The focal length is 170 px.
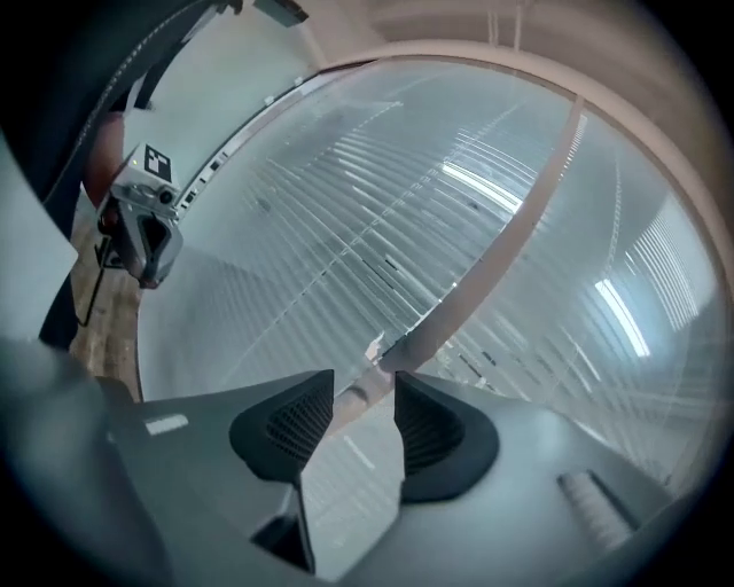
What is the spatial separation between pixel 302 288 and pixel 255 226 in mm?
250

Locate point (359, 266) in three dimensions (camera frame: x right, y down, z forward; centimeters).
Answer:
(-1.1, -3.5, 25.0)

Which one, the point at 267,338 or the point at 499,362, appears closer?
the point at 499,362

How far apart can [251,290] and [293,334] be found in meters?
0.15

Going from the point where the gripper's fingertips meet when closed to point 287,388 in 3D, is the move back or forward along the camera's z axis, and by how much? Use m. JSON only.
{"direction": "back", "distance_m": 0.040}

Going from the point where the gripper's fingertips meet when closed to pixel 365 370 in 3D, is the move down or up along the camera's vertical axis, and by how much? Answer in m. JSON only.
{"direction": "down", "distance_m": 0.037}

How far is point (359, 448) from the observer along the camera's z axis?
16.0cm

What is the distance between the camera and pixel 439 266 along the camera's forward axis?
8.23 inches

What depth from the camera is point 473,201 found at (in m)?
0.22

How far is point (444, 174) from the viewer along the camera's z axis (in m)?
0.25

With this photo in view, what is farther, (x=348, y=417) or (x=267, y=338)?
(x=267, y=338)

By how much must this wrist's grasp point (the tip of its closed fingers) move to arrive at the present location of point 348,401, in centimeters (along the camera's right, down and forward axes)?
(-1.5, 7.5, 7.2)

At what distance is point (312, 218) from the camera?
12.34 inches

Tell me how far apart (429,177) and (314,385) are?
0.33 meters

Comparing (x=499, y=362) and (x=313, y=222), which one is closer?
(x=499, y=362)

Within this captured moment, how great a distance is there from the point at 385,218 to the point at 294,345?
244 mm

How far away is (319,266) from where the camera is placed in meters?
0.28

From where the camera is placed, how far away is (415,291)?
0.21 m

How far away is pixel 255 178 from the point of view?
45.6cm

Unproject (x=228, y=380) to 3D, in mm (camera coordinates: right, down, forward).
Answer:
(-273, 177, 266)

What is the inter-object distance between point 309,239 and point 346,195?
0.11 m

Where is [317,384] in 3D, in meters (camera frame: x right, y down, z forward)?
(-0.024, 0.046, 0.077)

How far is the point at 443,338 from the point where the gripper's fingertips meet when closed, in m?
0.11

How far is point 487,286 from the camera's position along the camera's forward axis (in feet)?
0.54

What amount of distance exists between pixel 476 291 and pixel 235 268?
0.47m
